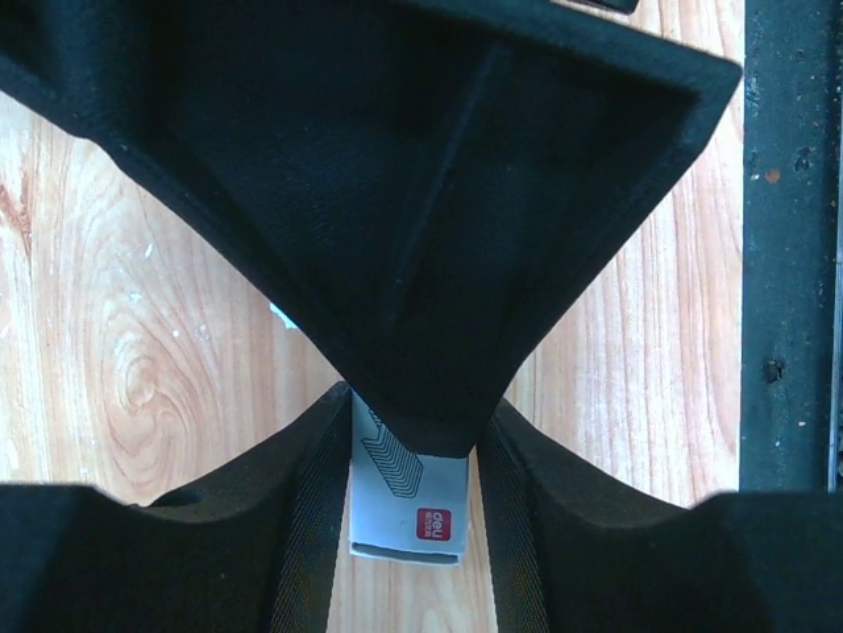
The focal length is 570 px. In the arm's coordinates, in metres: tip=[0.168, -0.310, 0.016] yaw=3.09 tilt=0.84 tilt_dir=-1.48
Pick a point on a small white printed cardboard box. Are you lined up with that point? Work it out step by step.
Small white printed cardboard box: at (407, 487)
Spot straight below the gripper: (413, 392)
Error right in the image ~ 0.002 m
Error up in the image ~ -0.021 m
Image right, in the arm's axes = (cos(yaw), sin(yaw)) = (cos(3.09), sin(3.09)) = (-0.999, 0.052)
Image up, in the arm's axes = (-sin(yaw), cos(yaw)) = (-0.052, -0.999)
Move = error right * image right + error up * image up = 0.002 * (-0.999, 0.052) + (-0.021) * (-0.052, -0.999) = (-0.001, 0.021) m
Target = tip + move = (0.168, -0.310) + (-0.001, 0.021) = (0.167, -0.289) m
Length of the move = sqrt((-0.001)**2 + 0.021**2) = 0.021 m
Lined up (within 0.02 m)? 0.021 >= 0.02, so no
